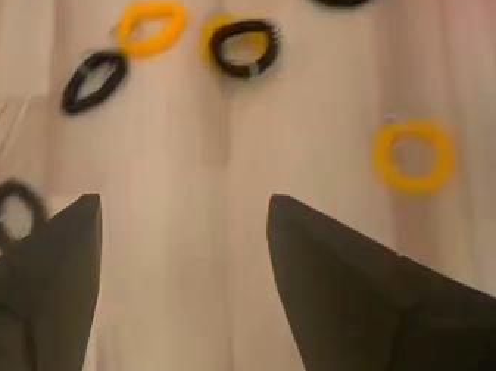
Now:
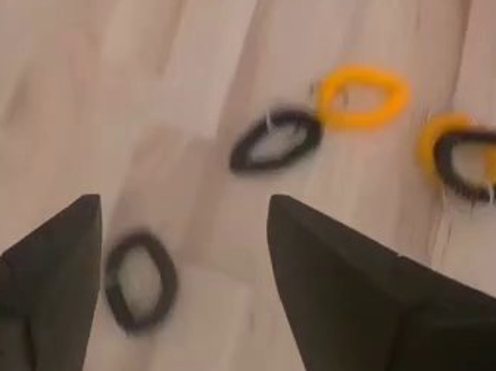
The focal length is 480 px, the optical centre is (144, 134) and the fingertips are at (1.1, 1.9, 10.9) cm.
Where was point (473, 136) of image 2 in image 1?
[236, 30]
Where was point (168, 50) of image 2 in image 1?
out of view
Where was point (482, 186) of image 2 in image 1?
[249, 64]
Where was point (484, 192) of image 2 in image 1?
[252, 68]
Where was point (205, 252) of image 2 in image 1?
[61, 181]
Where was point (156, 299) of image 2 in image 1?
[33, 227]
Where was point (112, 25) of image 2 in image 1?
out of view
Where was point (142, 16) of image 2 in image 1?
out of view
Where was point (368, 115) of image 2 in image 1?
[159, 39]
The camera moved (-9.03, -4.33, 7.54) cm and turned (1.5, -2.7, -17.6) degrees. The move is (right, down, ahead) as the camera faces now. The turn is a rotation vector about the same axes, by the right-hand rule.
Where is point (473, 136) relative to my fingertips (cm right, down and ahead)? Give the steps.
Match in image 1: (236, 30)
Lens distortion: small
With the camera's turn undone = (236, 30) rotated by (-1.5, 2.7, 17.6) degrees = (284, 78)
Parallax in x = 284 - 473 = -189 px
Pixels from centre = 284 - 144 = 140 px
Depth = (focal length · move right - pixels from centre · move ahead) / parallax = (480 · (-9.03) - 140 · 7.54) / (-189) = (-4334.4 - 1055.6) / (-189) = -5390 / (-189) = 28.5 cm
Right of the camera ≈ 19.8 cm
Down from the camera ≈ 0.1 cm
Offset = (right, down, depth) - fingertips = (19.8, 0.1, 28.5) - (1.1, 1.9, 10.9) = (18.7, -1.8, 17.6) cm
Between the fingers? no
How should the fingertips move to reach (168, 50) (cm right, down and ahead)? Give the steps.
Match in image 1: out of view, so can't triangulate
Depth by eye ≈ 32.6 cm
Right of the camera = (x - centre x) · depth / focal length = (168 - 144) · 32.6 / 480 = 1.6 cm
Down from the camera = (y - centre y) · depth / focal length = (50 - 134) · 32.6 / 480 = -5.7 cm
Offset = (right, down, depth) - fingertips = (1.6, -5.7, 32.6) - (1.1, 1.9, 10.9) = (0.5, -7.6, 21.7) cm
Between the fingers? no
